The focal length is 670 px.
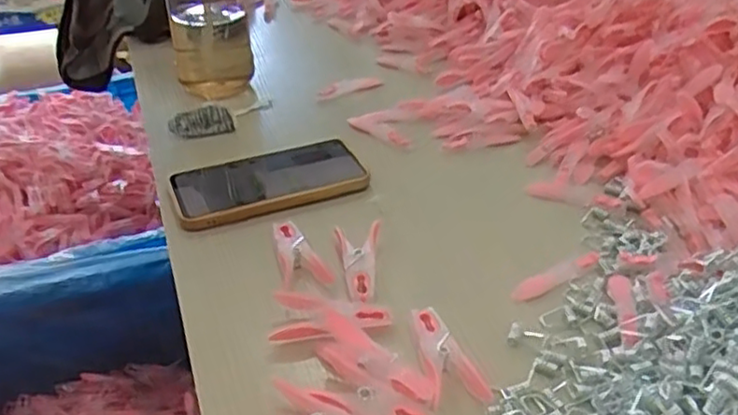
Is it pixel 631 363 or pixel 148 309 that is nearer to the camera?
pixel 631 363

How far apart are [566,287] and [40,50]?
8.677ft

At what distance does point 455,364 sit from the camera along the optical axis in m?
0.394

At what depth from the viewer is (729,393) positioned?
0.330 m

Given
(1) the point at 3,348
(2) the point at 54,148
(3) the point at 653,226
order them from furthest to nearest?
1. (2) the point at 54,148
2. (1) the point at 3,348
3. (3) the point at 653,226

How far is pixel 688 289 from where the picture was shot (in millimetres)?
419

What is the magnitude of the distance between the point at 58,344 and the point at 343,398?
0.774 meters

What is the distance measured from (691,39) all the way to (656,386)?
397 mm

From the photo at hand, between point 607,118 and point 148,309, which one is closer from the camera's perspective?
point 607,118

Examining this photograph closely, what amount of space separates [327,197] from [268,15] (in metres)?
0.444

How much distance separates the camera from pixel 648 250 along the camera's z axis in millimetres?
475

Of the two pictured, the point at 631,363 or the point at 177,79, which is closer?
the point at 631,363

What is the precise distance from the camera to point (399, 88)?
0.716 metres

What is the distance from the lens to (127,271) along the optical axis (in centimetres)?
98.1

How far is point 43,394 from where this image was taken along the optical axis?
0.994m

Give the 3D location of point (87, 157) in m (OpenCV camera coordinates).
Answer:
(-0.491, -0.087, 1.165)

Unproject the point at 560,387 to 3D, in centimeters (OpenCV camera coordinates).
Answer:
(11.0, 10.4, 38.6)

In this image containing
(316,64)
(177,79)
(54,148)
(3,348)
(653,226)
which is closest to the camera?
(653,226)

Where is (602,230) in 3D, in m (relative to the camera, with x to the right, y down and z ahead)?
(0.178, 0.017, 0.510)

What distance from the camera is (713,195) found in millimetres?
494

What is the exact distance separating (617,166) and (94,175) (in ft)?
2.917

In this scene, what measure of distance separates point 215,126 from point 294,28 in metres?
0.304

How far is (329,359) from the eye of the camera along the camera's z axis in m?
0.397
